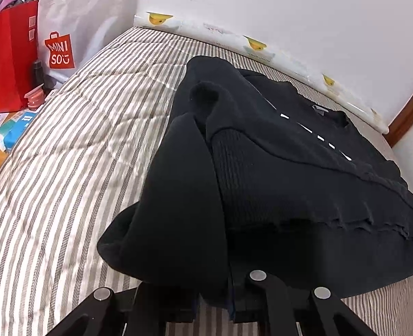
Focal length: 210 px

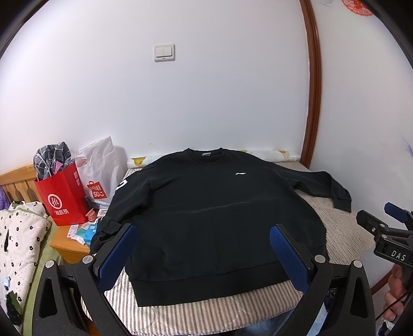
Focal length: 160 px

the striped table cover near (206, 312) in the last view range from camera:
206 mm
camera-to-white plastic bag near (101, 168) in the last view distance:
576 mm
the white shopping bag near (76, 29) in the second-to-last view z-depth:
317 mm
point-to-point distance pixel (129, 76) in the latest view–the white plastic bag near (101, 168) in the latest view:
419 mm
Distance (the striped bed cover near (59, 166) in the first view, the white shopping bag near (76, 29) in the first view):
381 mm
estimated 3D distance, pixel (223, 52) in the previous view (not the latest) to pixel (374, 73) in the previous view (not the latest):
526 mm
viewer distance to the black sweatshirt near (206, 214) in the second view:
377 mm
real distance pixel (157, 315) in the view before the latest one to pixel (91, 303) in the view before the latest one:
27 mm
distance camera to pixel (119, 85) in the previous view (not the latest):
238 mm
